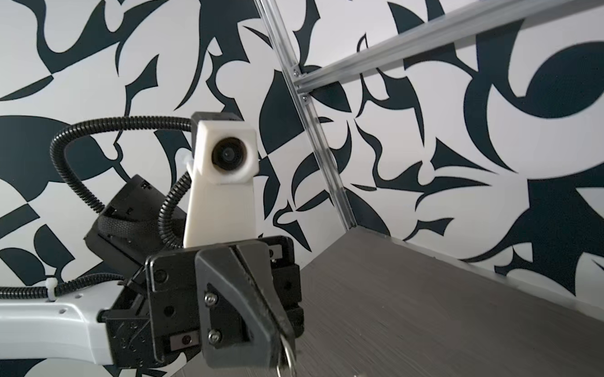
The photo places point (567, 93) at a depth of 398 millimetres.
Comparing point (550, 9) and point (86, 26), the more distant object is point (86, 26).
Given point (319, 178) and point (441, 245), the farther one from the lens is point (319, 178).
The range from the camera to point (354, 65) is 611 millimetres.
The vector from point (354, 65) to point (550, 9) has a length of 294 millimetres.
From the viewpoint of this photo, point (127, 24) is 632 millimetres away.
